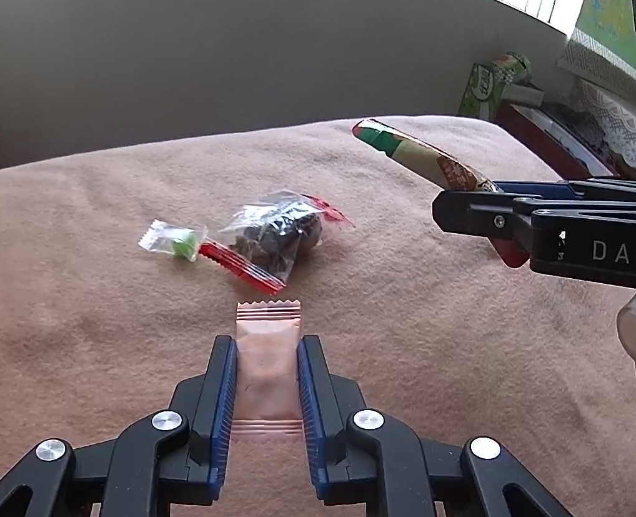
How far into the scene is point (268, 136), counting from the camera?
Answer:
12.7 in from the camera.
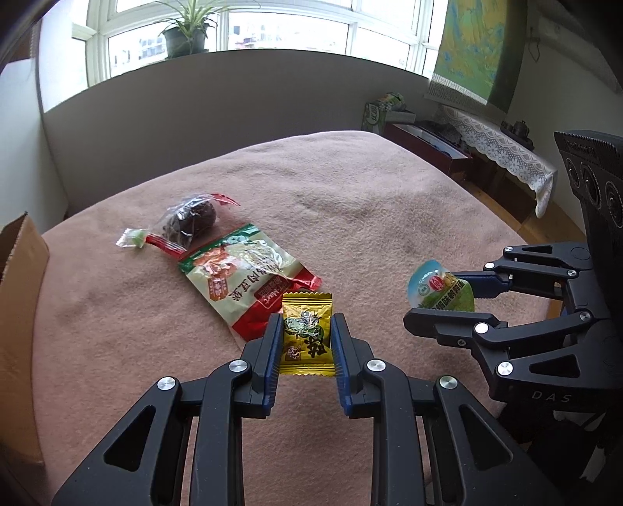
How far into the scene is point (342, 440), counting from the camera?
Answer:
4.2 in from the camera.
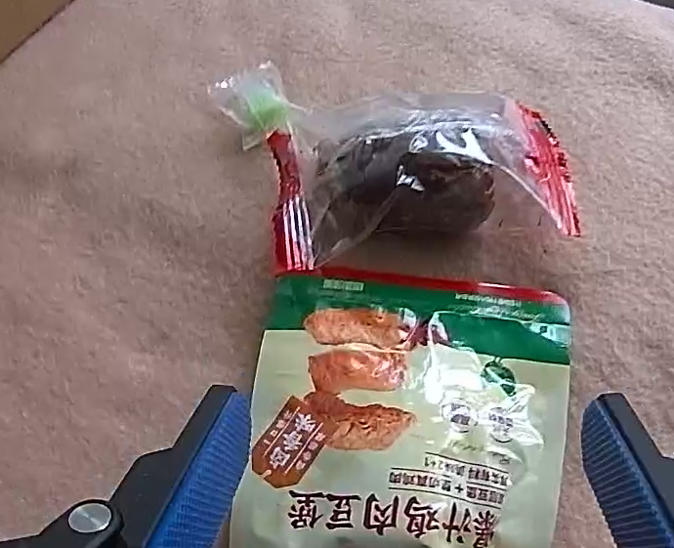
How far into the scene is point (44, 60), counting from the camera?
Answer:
9.3 in from the camera.
